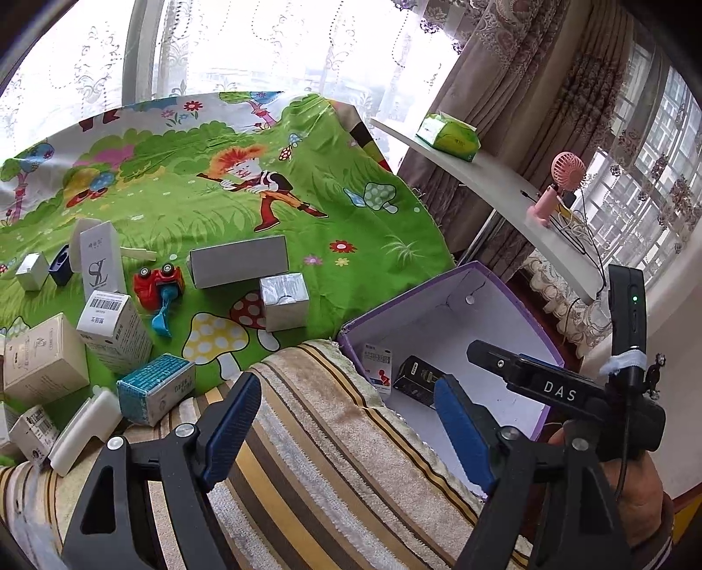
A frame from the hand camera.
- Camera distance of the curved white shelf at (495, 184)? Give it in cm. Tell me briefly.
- The camera is separated from the curved white shelf at (495, 184) by 51.5cm.
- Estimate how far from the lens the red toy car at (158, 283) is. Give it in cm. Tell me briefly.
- The red toy car at (158, 283) lies at roughly 21.3cm from the camera.
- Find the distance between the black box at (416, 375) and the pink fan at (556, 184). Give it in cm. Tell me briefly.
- The straight-line distance between the black box at (416, 375) and the pink fan at (556, 184) is 51.7cm.
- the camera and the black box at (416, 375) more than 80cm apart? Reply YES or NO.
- NO
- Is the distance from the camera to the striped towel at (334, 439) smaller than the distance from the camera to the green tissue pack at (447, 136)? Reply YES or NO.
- YES
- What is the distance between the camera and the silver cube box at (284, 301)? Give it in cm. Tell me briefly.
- The silver cube box at (284, 301) is at a depth of 22.3cm.
